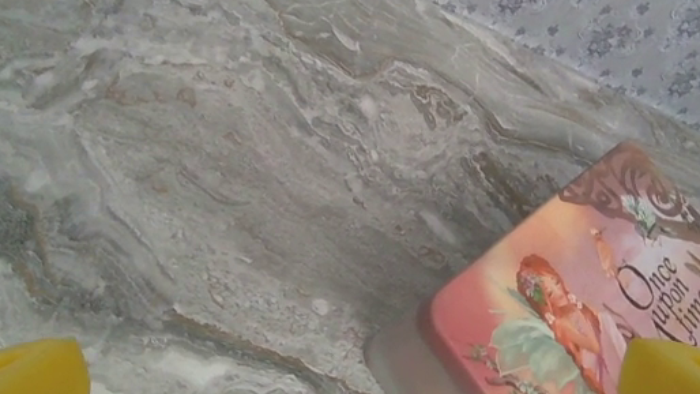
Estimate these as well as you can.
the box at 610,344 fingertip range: 24.5 cm
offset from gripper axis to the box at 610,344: right: 14.0 cm, then down: 13.6 cm
